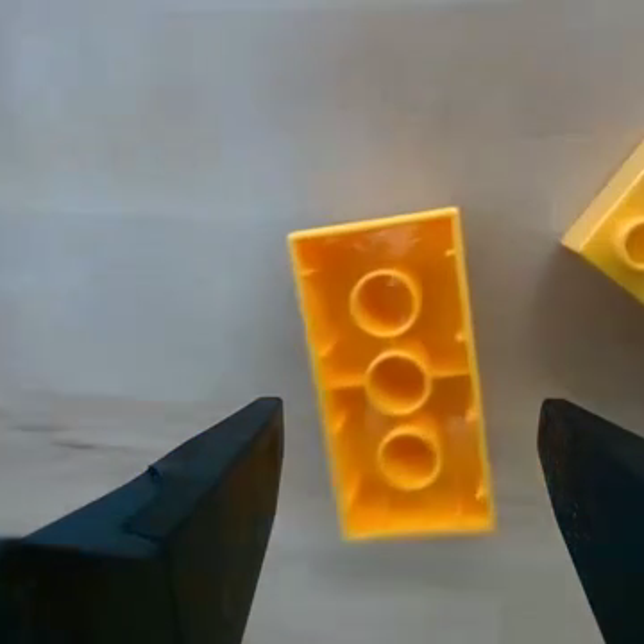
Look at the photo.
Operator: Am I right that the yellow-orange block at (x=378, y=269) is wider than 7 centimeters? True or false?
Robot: false
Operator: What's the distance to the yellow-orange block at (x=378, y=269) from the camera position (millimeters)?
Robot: 110
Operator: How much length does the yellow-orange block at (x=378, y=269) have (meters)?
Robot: 0.064
